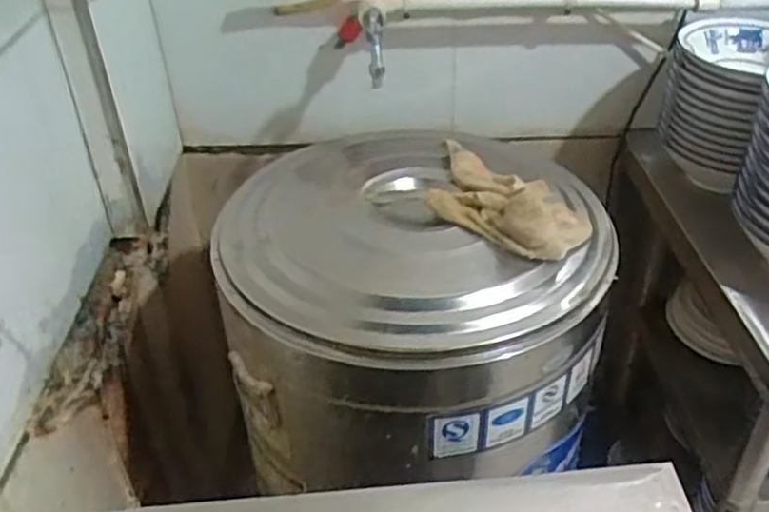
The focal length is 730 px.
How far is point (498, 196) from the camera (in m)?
0.84
